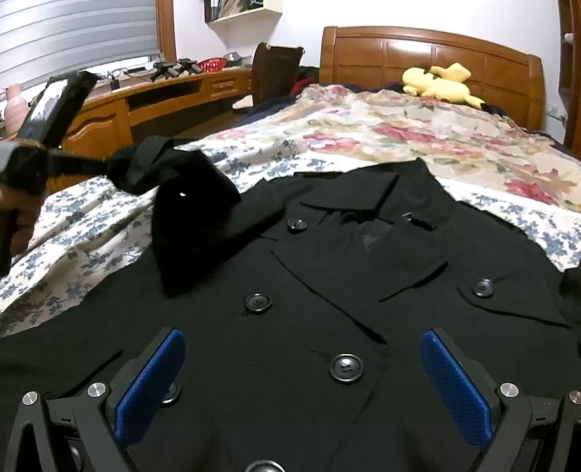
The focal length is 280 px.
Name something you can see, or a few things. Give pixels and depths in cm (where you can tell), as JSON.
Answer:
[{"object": "blue-flowered bedsheet", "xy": [91, 231]}, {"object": "yellow plush toy", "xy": [437, 81]}, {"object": "black double-breasted coat", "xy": [328, 304]}, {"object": "wooden headboard", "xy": [419, 53], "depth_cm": 125.6}, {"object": "floral quilt", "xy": [396, 131]}]

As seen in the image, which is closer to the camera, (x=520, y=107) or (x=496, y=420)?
(x=496, y=420)

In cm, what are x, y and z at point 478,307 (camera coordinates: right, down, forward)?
(14.2, 5.3, 17.5)

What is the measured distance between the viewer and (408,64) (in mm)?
1313

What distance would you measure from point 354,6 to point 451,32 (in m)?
0.623

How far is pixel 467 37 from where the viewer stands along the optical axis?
107.5 centimetres

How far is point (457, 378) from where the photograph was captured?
2.80 inches

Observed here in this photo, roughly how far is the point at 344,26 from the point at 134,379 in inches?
76.23

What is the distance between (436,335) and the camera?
9.1 centimetres

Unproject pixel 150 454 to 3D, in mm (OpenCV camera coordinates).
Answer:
(-78, 117, 104)

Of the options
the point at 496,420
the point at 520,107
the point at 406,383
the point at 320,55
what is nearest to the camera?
the point at 496,420

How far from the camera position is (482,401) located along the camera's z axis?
0.057 meters

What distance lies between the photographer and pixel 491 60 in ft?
3.505

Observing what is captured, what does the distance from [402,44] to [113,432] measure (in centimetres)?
182.9

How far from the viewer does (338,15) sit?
137.4 cm

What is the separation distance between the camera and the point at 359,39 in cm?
137.1

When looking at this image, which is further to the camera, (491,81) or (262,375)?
(491,81)

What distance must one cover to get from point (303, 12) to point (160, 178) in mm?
1901
